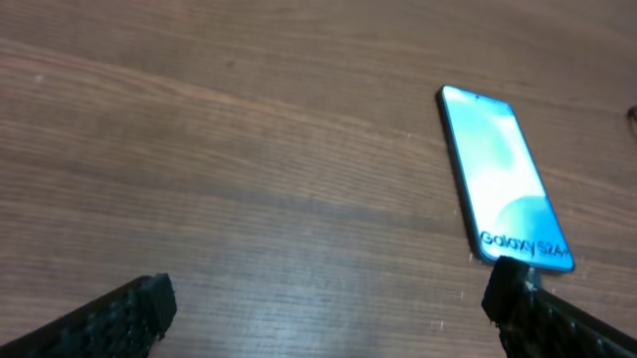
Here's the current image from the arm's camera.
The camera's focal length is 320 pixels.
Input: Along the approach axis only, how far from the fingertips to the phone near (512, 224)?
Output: 11.1 cm.
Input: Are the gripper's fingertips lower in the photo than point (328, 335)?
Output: No.
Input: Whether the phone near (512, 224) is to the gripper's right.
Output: Yes.
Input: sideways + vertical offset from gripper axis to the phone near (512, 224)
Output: Right: 13.0 cm, down: 5.0 cm.
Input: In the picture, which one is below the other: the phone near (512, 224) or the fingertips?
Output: The fingertips.
